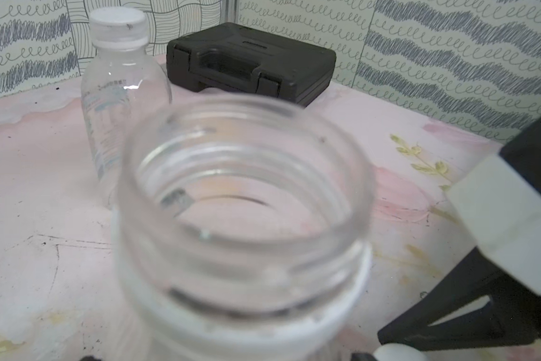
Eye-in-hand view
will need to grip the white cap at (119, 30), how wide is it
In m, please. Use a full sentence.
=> The real-world width of the white cap at (119, 30) is close to 0.039 m.
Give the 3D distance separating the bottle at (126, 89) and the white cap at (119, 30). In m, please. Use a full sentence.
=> A string stretched from the bottle at (126, 89) to the white cap at (119, 30) would measure 0.038 m.
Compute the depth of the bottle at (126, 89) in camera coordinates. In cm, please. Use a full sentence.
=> Along the camera's viewing axis, the bottle at (126, 89) is 23.9 cm out.
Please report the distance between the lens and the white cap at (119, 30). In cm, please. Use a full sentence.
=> The white cap at (119, 30) appears at a camera distance of 21.9 cm.
